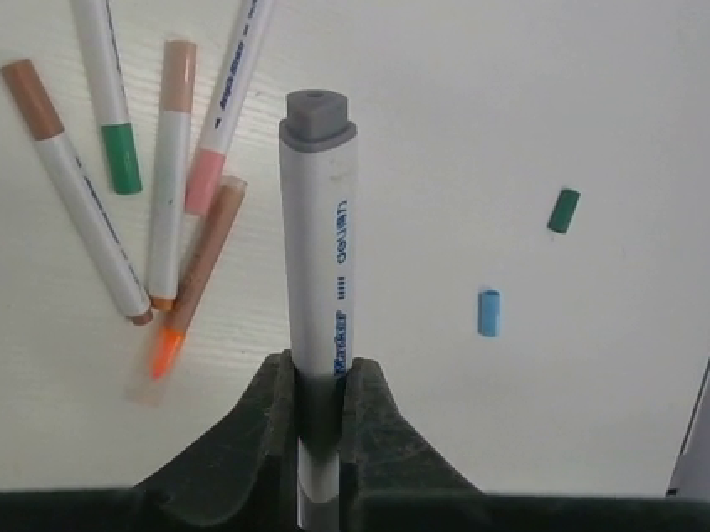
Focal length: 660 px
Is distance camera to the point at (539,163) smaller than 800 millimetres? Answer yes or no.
Yes.
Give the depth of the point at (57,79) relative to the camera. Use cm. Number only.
27.1
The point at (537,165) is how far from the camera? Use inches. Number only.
17.5
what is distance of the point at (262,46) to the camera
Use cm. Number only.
31.4
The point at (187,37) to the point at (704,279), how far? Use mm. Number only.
518
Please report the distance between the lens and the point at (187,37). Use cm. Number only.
29.8
